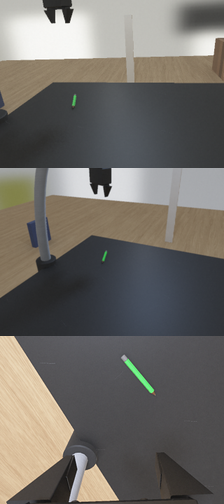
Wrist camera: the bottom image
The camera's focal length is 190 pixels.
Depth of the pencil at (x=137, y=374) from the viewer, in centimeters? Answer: 39.0
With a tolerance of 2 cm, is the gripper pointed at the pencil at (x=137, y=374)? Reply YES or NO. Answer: NO
